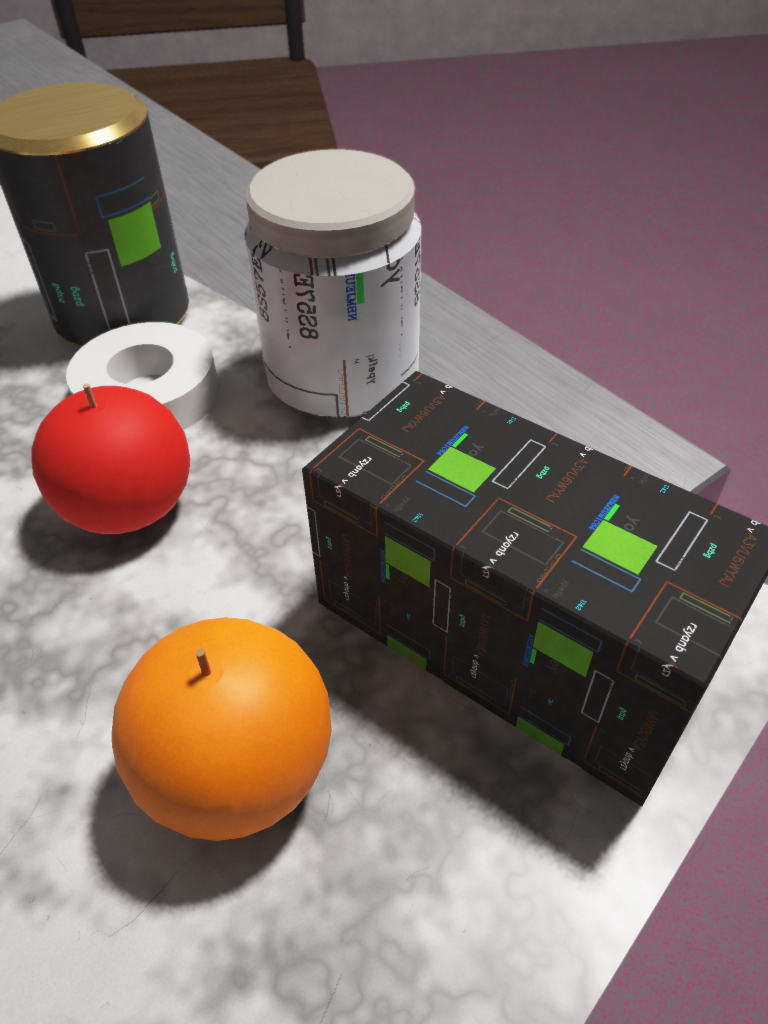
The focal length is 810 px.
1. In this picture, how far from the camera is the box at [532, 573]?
The depth of the box at [532, 573] is 22.8 centimetres.
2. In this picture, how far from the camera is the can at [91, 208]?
The depth of the can at [91, 208] is 36.8 centimetres.
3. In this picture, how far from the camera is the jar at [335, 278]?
The depth of the jar at [335, 278] is 32.6 centimetres.
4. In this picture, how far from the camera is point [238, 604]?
The depth of point [238, 604] is 31.4 centimetres.
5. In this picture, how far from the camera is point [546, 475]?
The depth of point [546, 475] is 25.4 centimetres.
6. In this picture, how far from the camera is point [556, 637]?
The depth of point [556, 637] is 22.9 centimetres.
